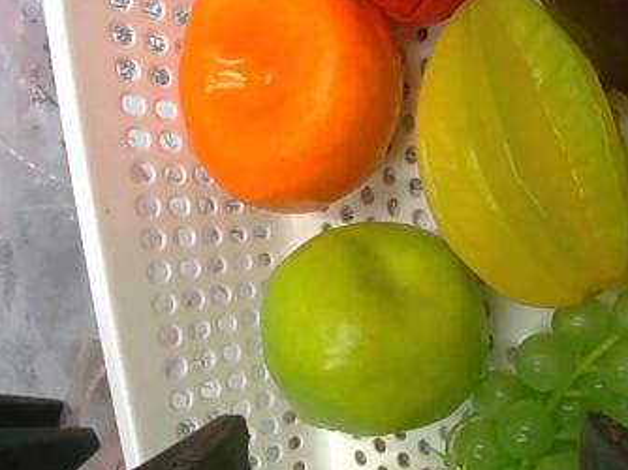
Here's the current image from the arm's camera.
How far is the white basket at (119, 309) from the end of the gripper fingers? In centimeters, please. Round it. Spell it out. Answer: Fifteen centimetres
